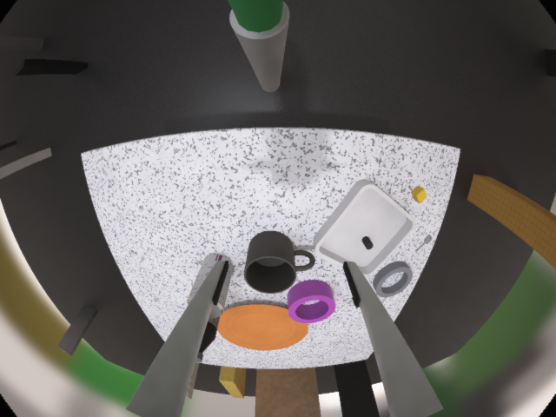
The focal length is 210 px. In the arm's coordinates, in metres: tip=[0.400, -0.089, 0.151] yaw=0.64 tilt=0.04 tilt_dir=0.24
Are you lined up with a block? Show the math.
Block: at (419, 195)
Spot straight below the gripper: (279, 171)
Gap right in the image: about 0.268 m
Gap up in the image: about -0.031 m
Image right, in the arm's axes = (cos(yaw), sin(yaw)) = (cos(0.64), sin(0.64)) = (0.802, 0.597)
Image up, in the arm's axes = (-sin(yaw), cos(yaw)) = (-0.597, 0.802)
Move = gap right * image right + gap up * image up = 0.268 * (0.802, 0.597) + (-0.031) * (-0.597, 0.802) = (0.233, 0.135) m
Goal = tip + move = (0.400, -0.089) + (0.233, 0.135) = (0.633, 0.046) m
Length of the move = sqrt(0.233^2 + 0.135^2) = 0.269 m
Lined up (within 0.02 m)? 0.269 >= 0.02, so no
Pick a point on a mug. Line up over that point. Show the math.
Mug: at (273, 269)
Spot straight below the gripper: (279, 171)
Gap right in the image: about -0.012 m
Gap up in the image: about -0.199 m
Image right, in the arm's axes = (cos(yaw), sin(yaw)) = (cos(0.64), sin(0.64)) = (0.802, 0.597)
Image up, in the arm's axes = (-sin(yaw), cos(yaw)) = (-0.597, 0.802)
Move = gap right * image right + gap up * image up = -0.012 * (0.802, 0.597) + (-0.199) * (-0.597, 0.802) = (0.109, -0.167) m
Goal = tip + move = (0.400, -0.089) + (0.109, -0.167) = (0.509, -0.256) m
Length of the move = sqrt(0.109^2 + (-0.167)^2) = 0.199 m
Already lined up (within 0.02 m)? 0.199 >= 0.02, so no
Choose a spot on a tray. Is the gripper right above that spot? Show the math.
Tray: at (361, 224)
Spot straight below the gripper: (279, 171)
Gap right in the image: about 0.161 m
Gap up in the image: about -0.102 m
Image right, in the arm's axes = (cos(yaw), sin(yaw)) = (cos(0.64), sin(0.64)) = (0.802, 0.597)
Image up, in the arm's axes = (-sin(yaw), cos(yaw)) = (-0.597, 0.802)
Move = gap right * image right + gap up * image up = 0.161 * (0.802, 0.597) + (-0.102) * (-0.597, 0.802) = (0.190, 0.014) m
Goal = tip + move = (0.400, -0.089) + (0.190, 0.014) = (0.590, -0.075) m
Length of the move = sqrt(0.190^2 + 0.014^2) = 0.191 m
Lined up (within 0.02 m)? 0.191 >= 0.02, so no
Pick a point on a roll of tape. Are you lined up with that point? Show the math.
Roll of tape: at (307, 294)
Spot straight below the gripper: (279, 171)
Gap right in the image: about 0.059 m
Gap up in the image: about -0.247 m
Image right, in the arm's axes = (cos(yaw), sin(yaw)) = (cos(0.64), sin(0.64)) = (0.802, 0.597)
Image up, in the arm's axes = (-sin(yaw), cos(yaw)) = (-0.597, 0.802)
Move = gap right * image right + gap up * image up = 0.059 * (0.802, 0.597) + (-0.247) * (-0.597, 0.802) = (0.195, -0.163) m
Goal = tip + move = (0.400, -0.089) + (0.195, -0.163) = (0.595, -0.252) m
Length of the move = sqrt(0.195^2 + (-0.163)^2) = 0.254 m
Lined up (within 0.02 m)? 0.254 >= 0.02, so no
